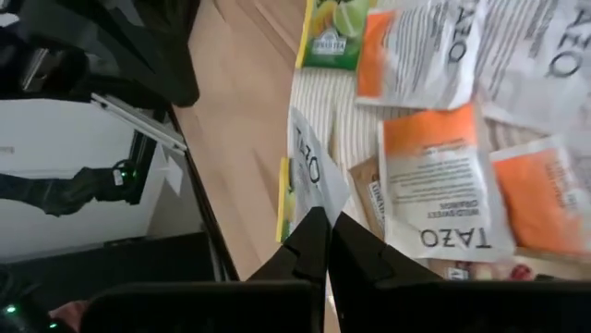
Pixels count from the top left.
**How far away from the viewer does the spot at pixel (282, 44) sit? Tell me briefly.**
Around 27.5 centimetres.

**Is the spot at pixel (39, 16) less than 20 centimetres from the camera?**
Yes

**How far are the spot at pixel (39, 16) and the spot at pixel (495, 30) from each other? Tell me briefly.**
approx 21.6 centimetres

